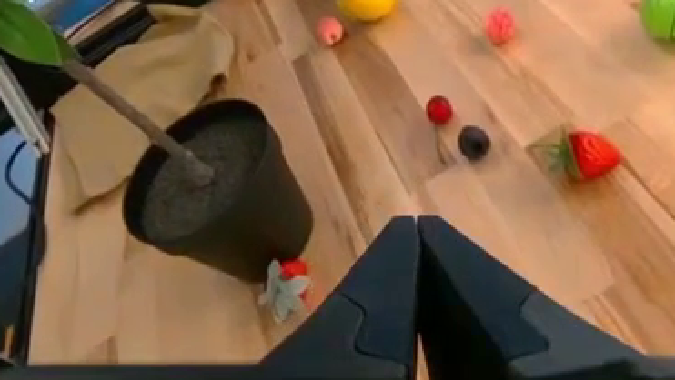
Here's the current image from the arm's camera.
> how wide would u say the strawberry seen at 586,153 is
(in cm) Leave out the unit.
3.4
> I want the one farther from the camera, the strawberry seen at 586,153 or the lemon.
lemon
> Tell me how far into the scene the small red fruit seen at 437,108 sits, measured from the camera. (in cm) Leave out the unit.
45.9
